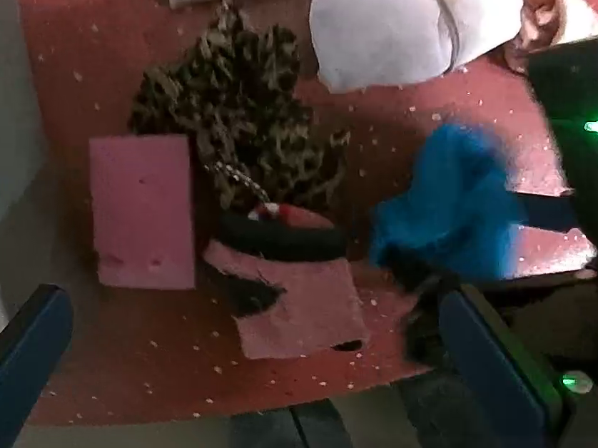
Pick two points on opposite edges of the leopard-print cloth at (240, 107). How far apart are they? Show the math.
Real size ~ 9.3 cm
Edge pixels: (182, 56), (336, 190)
Size in pixels = sqrt((336 - 182)**2 + (190 - 56)**2) = 204 px
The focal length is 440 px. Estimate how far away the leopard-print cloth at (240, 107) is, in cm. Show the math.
Distance = focal length * real size / size in pixels = 440 * 9.3 / 204 = 20.1 cm
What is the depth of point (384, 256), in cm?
18.6
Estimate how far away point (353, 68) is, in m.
0.18
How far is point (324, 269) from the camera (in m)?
0.18
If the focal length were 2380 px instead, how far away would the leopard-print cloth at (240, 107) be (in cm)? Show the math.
Distance = focal length * real size / size in pixels = 2380 * 9.3 / 204 = 108.5 cm
